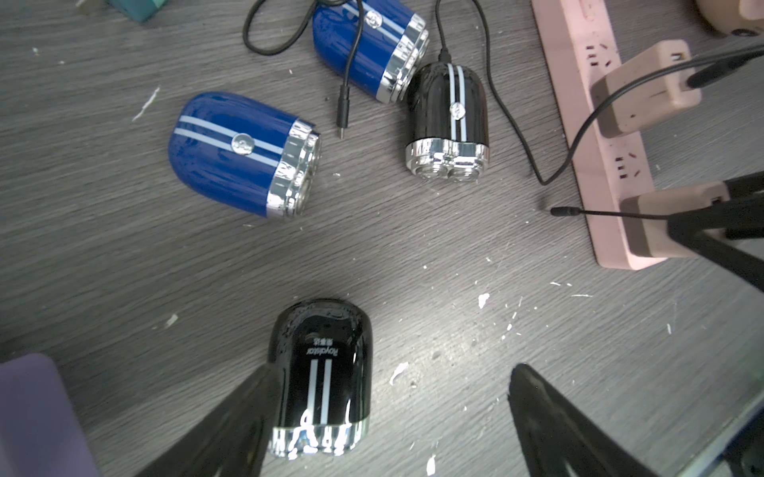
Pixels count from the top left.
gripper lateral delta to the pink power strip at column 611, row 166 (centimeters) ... 16.8 to the right
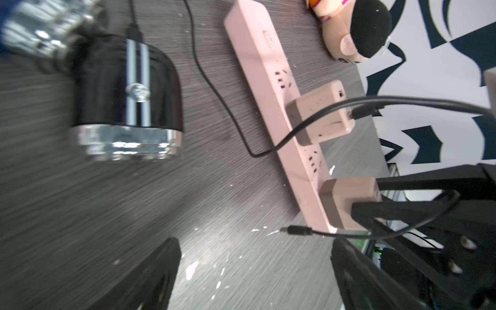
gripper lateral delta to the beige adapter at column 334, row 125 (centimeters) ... 6.9 to the right
